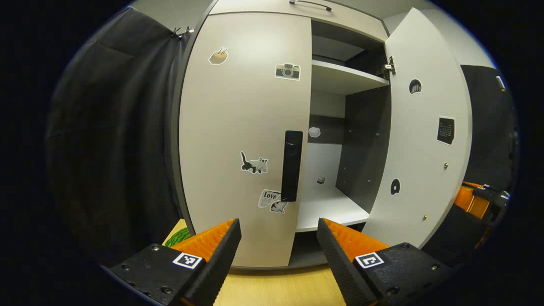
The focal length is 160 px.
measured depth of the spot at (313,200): 54 centimeters
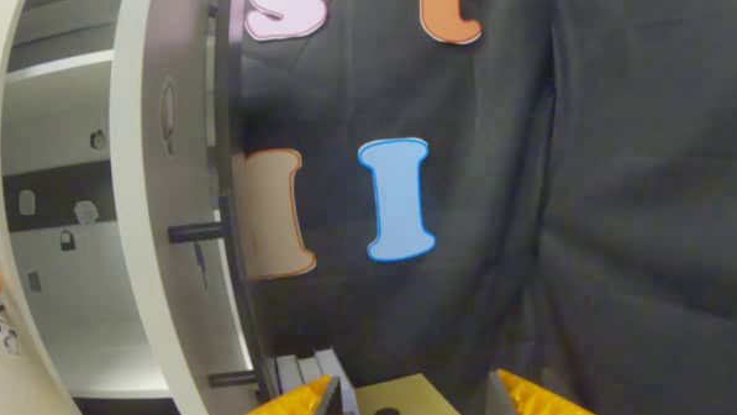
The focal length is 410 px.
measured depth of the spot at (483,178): 84 centimeters
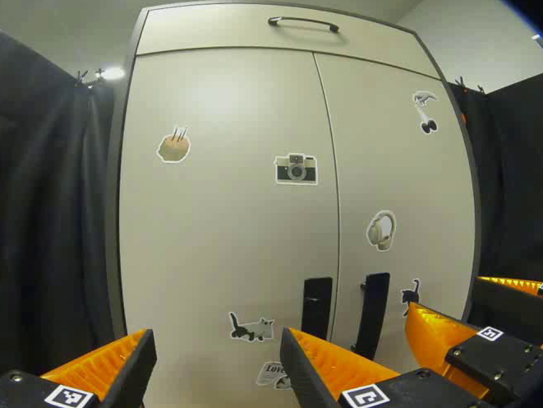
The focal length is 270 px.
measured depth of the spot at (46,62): 51 centimeters
